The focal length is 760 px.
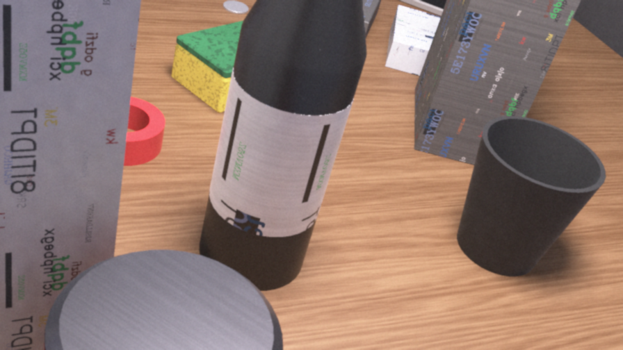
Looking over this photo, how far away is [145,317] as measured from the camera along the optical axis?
23.6 cm

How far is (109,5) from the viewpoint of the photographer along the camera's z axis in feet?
0.72

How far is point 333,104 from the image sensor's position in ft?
1.14

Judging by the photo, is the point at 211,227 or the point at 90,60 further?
the point at 211,227

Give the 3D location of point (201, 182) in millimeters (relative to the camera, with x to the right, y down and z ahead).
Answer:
(-68, 5, 474)

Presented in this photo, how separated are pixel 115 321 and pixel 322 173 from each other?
16.5 cm

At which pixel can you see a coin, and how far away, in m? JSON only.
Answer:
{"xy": [236, 7], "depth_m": 0.683}

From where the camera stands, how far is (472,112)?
1.768 ft

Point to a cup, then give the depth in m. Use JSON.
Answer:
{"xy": [521, 204], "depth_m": 0.428}

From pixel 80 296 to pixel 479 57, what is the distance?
355mm

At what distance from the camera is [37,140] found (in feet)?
0.78

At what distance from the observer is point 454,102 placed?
0.54 m

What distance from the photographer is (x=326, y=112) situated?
0.35 meters

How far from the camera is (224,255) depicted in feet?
1.31

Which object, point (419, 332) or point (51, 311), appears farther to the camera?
point (419, 332)

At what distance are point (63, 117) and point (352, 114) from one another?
0.36 meters

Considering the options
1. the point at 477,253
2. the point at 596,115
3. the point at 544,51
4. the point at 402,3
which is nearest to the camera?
the point at 477,253

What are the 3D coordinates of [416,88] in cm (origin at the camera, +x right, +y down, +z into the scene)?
(8.7, -7.2, 63.2)

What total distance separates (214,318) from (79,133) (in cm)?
7.3
